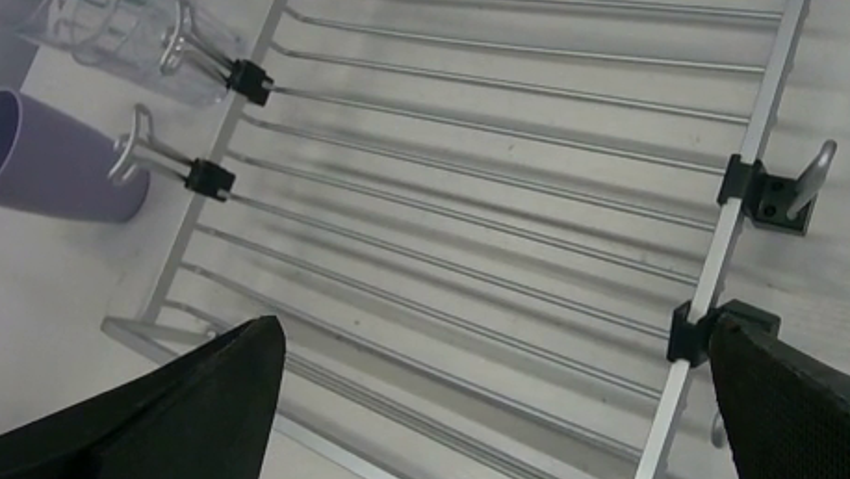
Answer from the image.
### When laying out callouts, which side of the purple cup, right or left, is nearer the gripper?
right

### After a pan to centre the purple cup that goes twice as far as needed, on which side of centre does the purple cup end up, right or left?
right

